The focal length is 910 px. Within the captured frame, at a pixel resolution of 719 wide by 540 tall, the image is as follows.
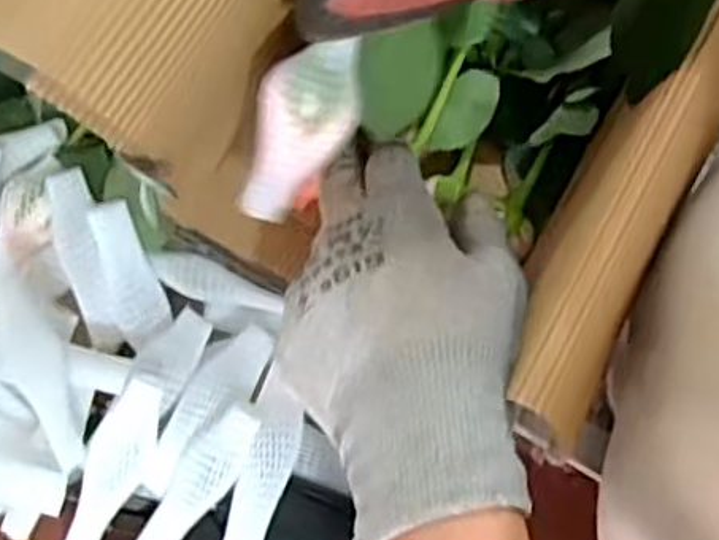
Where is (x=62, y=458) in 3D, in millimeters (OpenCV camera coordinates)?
(-131, 82, 403)

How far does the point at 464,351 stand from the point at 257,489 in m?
0.159

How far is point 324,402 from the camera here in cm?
31.7

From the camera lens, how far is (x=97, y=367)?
1.383 feet

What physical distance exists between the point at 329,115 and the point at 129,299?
0.568 ft

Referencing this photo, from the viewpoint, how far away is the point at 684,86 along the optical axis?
0.309 m

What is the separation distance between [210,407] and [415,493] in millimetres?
165

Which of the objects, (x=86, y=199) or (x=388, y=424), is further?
(x=86, y=199)

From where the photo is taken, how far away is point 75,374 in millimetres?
418

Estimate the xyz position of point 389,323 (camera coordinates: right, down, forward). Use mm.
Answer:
(10, 18, 306)

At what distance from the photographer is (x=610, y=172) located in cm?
31.8

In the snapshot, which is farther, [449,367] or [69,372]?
[69,372]

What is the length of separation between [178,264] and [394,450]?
0.202m

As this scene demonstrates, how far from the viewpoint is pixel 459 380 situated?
0.294 meters

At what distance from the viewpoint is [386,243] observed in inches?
12.39

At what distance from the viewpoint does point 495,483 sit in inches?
10.98

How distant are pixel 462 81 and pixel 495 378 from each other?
16.4cm

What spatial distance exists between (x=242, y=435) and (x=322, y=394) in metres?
0.107

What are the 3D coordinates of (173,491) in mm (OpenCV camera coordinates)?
(-85, 100, 418)

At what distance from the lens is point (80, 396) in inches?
16.47

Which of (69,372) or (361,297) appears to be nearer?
(361,297)
